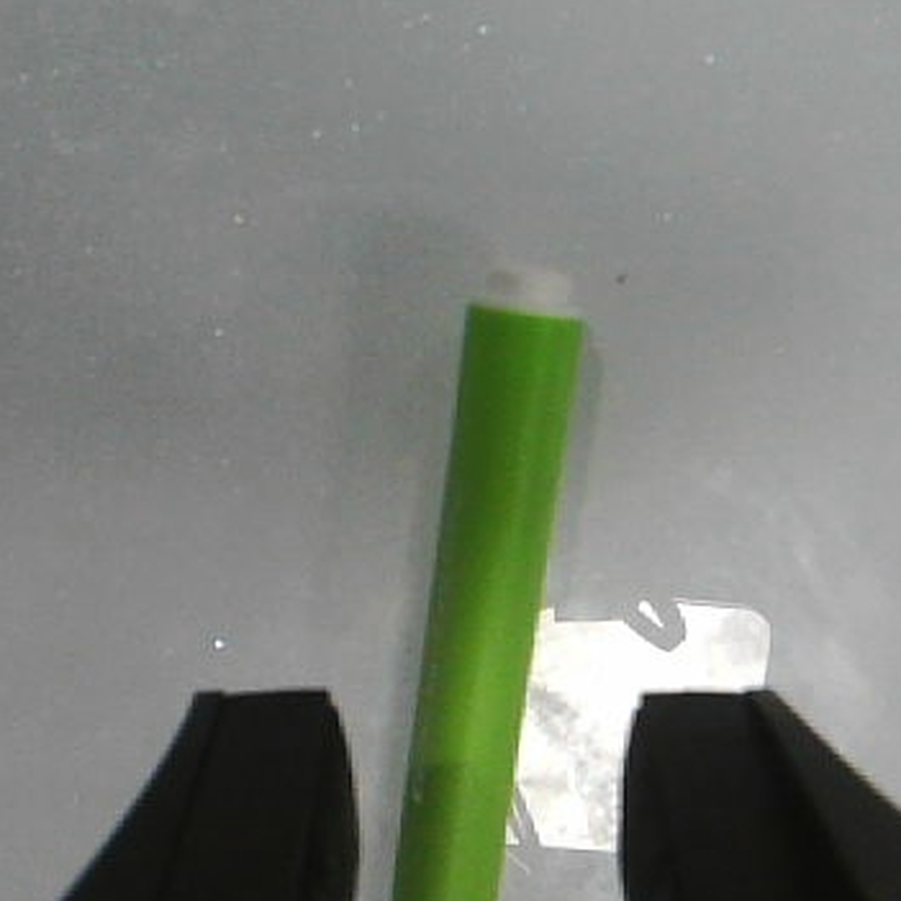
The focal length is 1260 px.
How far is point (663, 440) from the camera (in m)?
0.180
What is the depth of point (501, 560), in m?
0.167
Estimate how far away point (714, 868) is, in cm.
8.9
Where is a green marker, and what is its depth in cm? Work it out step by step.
Pixel: (524, 337)
Edges: (423, 676), (524, 691)
Apparent size = √((524 - 423)² + (691 - 676)²) = 102 px
Physical size ≈ 1.4 cm
Depth = focal length × physical size / apparent size = 1260 × 1.4 / 102 = 17.3 cm
